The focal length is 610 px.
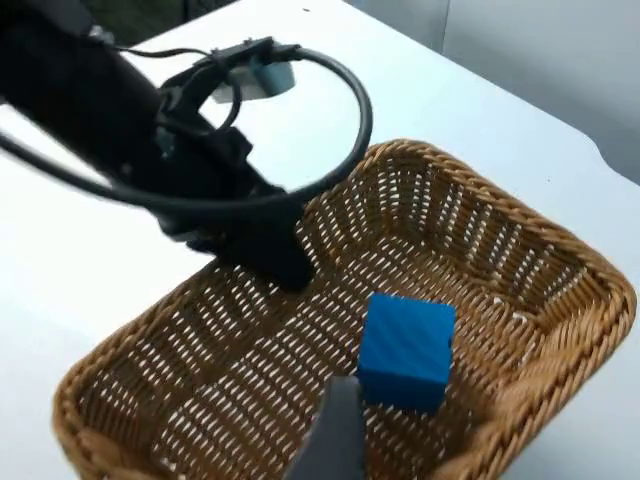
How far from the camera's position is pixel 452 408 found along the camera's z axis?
419mm

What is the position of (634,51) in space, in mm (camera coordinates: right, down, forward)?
(329, -215, 641)

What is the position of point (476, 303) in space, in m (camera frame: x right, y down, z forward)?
(0.123, 0.036, 0.476)

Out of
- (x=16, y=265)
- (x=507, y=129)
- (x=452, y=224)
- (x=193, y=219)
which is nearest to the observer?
(x=193, y=219)

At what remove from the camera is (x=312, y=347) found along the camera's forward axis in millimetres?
458

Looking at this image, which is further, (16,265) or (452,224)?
(16,265)

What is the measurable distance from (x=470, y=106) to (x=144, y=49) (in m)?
0.413

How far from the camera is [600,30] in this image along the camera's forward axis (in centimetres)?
65.8

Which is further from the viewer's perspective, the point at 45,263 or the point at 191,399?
the point at 45,263

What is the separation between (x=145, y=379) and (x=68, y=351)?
135 mm

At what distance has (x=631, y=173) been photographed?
2.364 feet

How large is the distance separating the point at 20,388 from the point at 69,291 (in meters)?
0.095

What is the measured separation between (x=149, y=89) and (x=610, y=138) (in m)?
0.598

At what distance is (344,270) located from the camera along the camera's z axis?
50.1 centimetres

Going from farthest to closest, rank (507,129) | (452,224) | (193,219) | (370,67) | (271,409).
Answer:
(370,67)
(507,129)
(452,224)
(271,409)
(193,219)

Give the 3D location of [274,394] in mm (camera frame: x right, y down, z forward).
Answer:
(-32, 98, 435)

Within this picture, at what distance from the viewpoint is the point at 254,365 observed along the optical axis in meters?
0.448

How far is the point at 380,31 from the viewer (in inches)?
32.12

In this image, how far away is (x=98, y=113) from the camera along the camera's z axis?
0.284 meters

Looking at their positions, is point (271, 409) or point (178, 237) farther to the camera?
point (271, 409)

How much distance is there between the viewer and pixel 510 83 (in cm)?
78.9

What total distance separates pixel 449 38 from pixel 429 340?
615 millimetres

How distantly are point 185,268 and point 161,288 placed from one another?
2.9 cm
